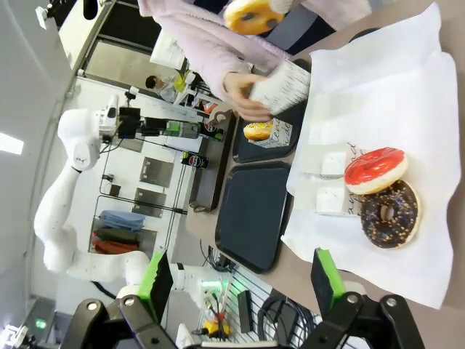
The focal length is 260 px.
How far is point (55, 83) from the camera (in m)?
2.986
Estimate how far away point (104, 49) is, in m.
3.823
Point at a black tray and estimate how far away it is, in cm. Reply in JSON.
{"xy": [249, 229], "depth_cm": 64.7}
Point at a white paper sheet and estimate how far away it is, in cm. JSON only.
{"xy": [383, 90], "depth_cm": 34.7}
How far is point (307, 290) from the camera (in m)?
0.438
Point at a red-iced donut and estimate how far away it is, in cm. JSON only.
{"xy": [375, 170], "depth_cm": 27.6}
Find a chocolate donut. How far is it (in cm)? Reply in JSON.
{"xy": [394, 232], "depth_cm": 27.2}
